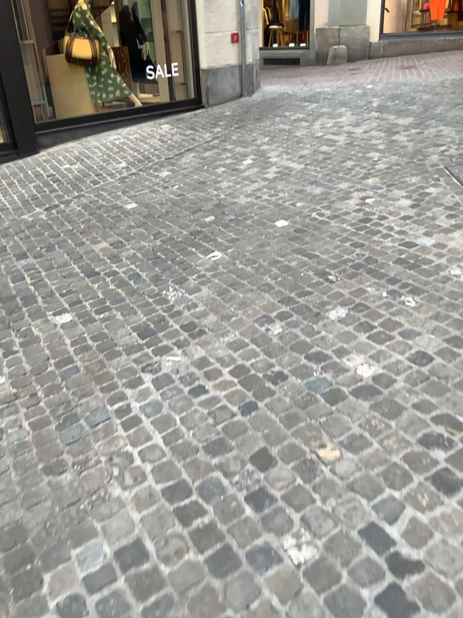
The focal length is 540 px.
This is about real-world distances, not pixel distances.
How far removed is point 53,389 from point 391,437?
57.9 inches

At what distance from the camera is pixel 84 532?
5.72 feet

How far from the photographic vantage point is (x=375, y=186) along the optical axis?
164 inches

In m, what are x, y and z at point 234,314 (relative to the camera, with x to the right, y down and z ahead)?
(0.02, 0.03, 2.78)

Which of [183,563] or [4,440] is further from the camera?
[4,440]

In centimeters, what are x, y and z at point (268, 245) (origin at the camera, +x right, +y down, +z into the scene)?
(24, -41, 349)

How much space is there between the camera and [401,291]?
275 cm

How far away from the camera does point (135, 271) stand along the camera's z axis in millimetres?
3428

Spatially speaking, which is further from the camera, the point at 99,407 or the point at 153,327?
the point at 153,327

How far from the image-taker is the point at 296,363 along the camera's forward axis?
2.35 metres

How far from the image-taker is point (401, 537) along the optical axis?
5.14ft

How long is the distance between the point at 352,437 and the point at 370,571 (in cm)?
51

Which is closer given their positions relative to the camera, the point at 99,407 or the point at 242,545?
the point at 242,545

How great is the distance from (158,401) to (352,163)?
3285mm

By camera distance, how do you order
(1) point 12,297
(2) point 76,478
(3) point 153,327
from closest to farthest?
(2) point 76,478 < (3) point 153,327 < (1) point 12,297

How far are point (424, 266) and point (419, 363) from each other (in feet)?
2.98

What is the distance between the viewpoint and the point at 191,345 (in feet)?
8.52

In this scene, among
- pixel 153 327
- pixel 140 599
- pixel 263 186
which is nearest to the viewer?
pixel 140 599

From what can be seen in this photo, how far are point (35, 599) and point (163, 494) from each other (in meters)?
0.47

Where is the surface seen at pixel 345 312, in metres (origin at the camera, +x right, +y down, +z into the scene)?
(0.55, 0.02, 2.65)

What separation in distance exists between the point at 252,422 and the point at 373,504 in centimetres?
56

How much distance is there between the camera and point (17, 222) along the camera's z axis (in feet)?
14.8

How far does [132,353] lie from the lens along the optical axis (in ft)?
8.59
